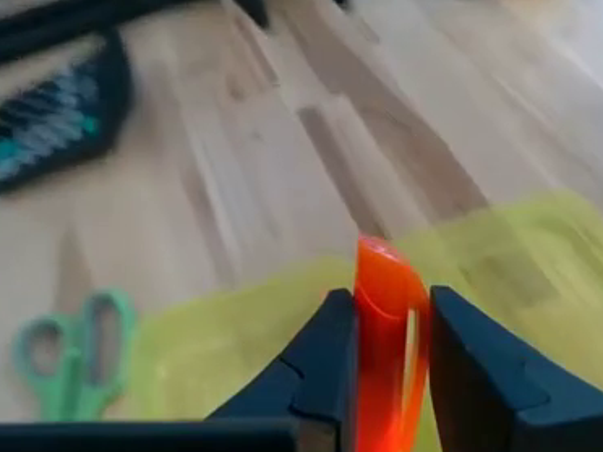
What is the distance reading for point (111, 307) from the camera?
356mm

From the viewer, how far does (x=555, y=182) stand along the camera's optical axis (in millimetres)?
347

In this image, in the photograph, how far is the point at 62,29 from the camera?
1.822 ft

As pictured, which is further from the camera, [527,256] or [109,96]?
[109,96]

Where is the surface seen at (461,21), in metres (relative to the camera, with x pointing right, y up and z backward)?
(0.147, 0.188, -0.470)

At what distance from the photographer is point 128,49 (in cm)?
54.0

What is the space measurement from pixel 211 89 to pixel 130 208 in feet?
0.45

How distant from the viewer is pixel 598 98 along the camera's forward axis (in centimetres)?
38.4

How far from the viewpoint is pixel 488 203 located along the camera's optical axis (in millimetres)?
348

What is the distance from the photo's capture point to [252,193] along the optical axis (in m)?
0.39

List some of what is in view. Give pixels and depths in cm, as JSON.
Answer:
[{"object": "orange-red pen", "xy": [380, 294], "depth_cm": 10.0}]

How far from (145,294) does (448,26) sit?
0.35m

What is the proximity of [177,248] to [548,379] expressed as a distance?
332 millimetres

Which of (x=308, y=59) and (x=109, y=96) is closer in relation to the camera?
(x=109, y=96)

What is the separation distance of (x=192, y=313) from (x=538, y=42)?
1.178 feet

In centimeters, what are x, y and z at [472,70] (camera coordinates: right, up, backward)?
(14.4, 13.1, -42.9)

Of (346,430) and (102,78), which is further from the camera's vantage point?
(102,78)

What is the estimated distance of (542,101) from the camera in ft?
1.29
